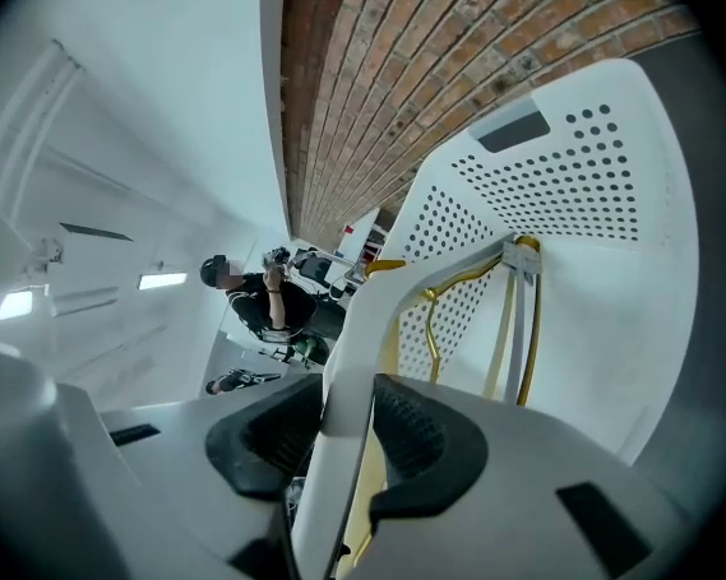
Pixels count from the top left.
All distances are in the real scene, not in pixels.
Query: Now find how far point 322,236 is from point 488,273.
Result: 276 cm
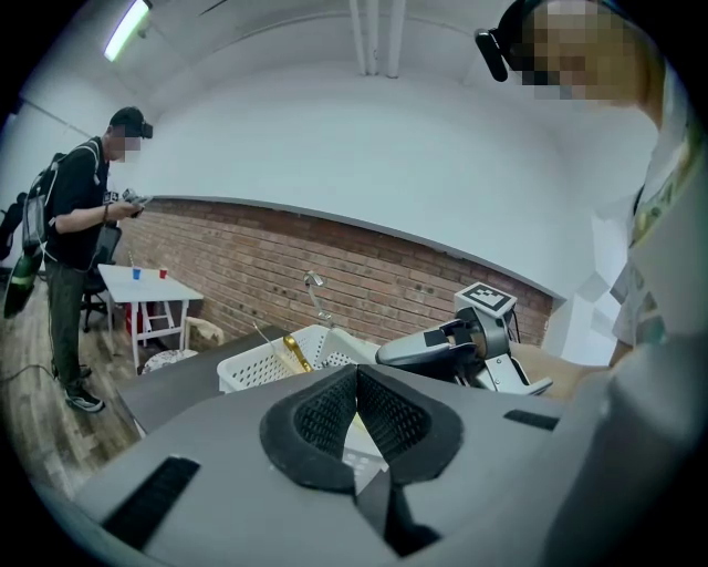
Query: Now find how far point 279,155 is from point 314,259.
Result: 70 cm
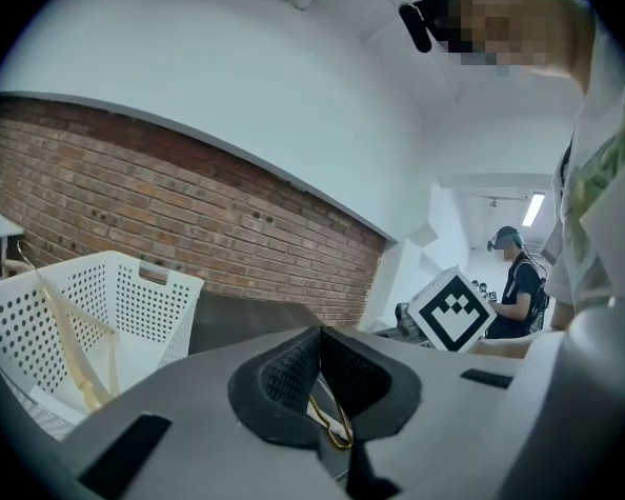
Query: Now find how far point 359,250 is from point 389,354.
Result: 121 cm
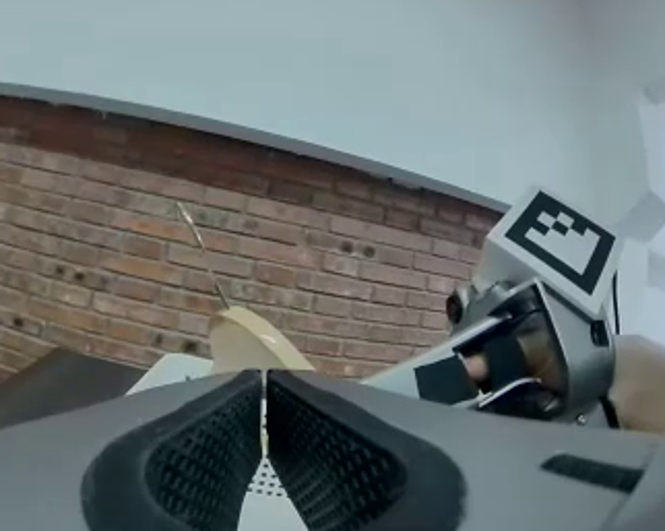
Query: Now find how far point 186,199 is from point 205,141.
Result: 17 cm
